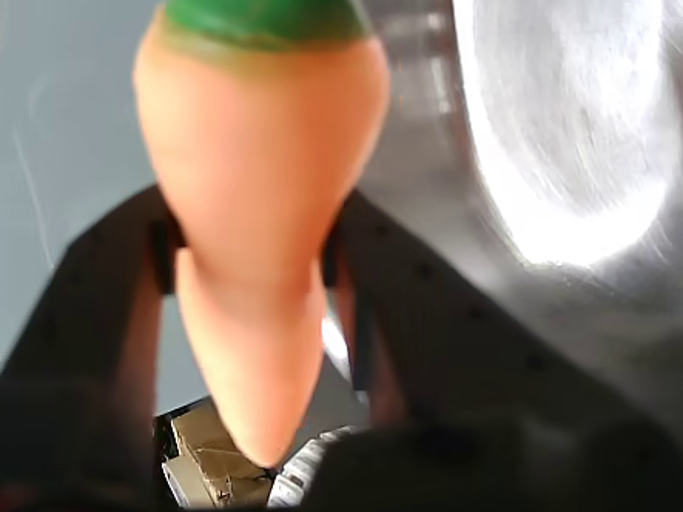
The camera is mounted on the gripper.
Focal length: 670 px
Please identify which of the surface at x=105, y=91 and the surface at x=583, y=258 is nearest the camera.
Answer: The surface at x=583, y=258
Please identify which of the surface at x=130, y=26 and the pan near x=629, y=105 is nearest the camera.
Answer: The pan near x=629, y=105
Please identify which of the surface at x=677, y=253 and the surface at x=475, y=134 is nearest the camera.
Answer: The surface at x=677, y=253
